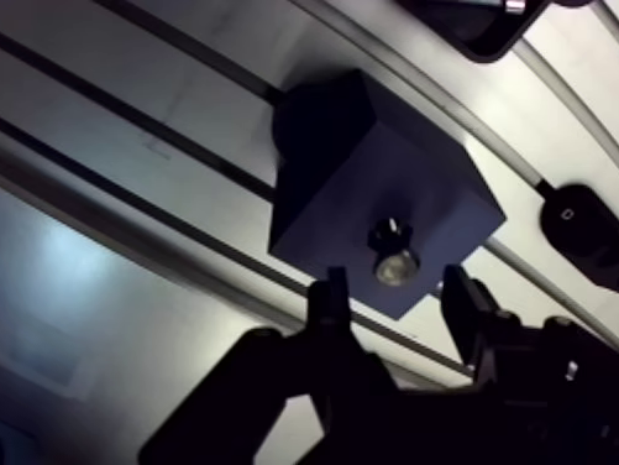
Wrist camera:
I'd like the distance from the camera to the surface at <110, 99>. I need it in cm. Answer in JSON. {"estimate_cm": 23.8}
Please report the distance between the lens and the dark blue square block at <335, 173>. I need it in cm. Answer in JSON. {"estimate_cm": 18.0}
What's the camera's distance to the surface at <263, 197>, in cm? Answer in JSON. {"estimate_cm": 27.1}
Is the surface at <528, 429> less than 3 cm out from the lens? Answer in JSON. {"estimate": false}
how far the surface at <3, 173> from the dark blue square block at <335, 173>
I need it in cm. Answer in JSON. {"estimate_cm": 21.3}
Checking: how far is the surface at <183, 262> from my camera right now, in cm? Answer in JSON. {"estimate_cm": 29.8}
